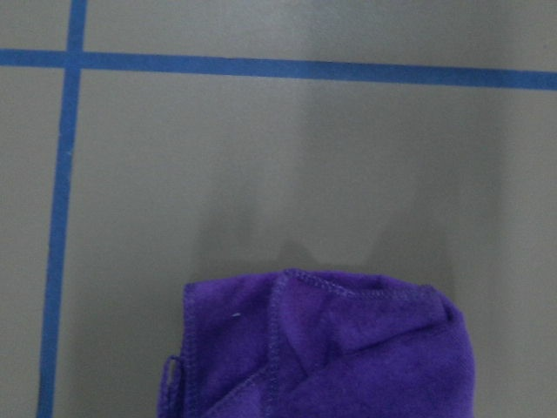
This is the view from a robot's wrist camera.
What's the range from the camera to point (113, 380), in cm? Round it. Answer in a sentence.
That's 23 centimetres.
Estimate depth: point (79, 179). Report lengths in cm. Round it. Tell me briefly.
Roughly 23 centimetres from the viewpoint.
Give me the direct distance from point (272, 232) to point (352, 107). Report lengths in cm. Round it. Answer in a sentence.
My estimate is 8 centimetres.
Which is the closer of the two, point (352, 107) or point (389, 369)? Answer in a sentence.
I'd say point (389, 369).
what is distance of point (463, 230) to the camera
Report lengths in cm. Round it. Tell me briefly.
Approximately 22 centimetres.
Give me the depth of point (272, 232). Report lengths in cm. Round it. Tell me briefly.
Estimated at 22 centimetres.
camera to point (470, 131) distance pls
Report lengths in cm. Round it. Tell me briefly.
22 centimetres, roughly.
